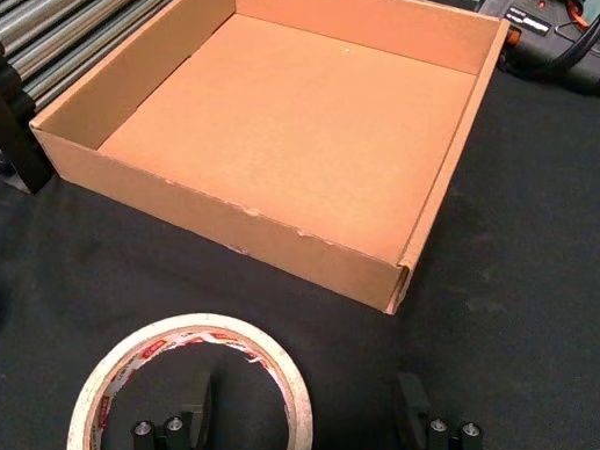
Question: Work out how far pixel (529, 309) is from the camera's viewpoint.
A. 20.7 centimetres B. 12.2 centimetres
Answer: A

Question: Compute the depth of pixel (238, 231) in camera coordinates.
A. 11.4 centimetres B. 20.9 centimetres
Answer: B

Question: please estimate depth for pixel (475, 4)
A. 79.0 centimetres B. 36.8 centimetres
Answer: B

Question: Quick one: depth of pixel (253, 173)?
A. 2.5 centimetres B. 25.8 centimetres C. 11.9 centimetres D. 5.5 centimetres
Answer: B

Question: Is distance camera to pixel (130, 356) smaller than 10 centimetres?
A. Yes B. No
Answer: B

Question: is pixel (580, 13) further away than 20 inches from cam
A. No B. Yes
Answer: A

